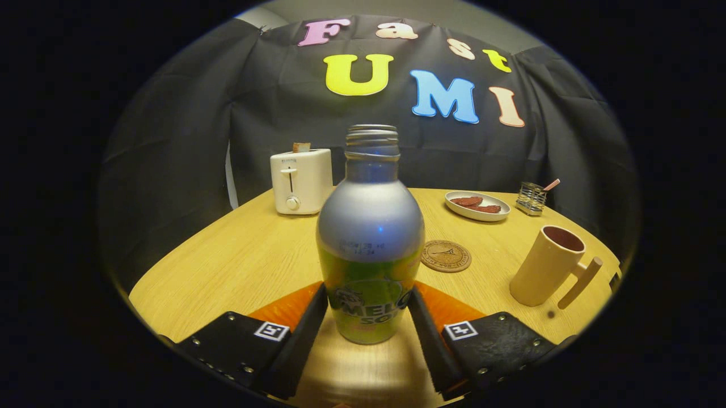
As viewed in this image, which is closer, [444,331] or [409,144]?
[444,331]

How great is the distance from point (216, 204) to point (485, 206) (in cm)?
97.1

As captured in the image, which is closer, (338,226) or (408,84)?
(338,226)

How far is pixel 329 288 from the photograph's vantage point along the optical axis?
0.355 ft

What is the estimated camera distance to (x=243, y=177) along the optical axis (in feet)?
2.24

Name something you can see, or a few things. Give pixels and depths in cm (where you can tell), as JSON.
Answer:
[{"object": "metal bottle", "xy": [370, 226], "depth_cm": 8.3}, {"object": "small wire holder", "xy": [532, 198]}, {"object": "round brown coaster", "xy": [446, 256], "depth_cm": 25.8}, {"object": "white oval plate", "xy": [477, 205], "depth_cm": 45.4}, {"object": "white toaster", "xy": [300, 181], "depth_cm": 35.8}, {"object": "beige cup", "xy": [547, 265]}]

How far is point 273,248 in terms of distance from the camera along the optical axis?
275 mm

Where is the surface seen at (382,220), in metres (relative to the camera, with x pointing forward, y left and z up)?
(0.084, -0.007, -0.005)

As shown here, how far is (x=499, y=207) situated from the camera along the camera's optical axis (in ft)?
1.35

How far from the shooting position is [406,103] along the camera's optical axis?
24.35 inches

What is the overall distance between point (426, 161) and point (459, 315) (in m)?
0.72

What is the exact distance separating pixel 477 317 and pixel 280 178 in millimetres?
389

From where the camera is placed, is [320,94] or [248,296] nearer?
[248,296]

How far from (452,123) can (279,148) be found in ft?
2.39

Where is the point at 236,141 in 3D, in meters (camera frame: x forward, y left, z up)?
(0.611, 0.577, 0.350)

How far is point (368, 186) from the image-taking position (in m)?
0.09

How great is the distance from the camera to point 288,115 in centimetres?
60.4

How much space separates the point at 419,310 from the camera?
9.9cm
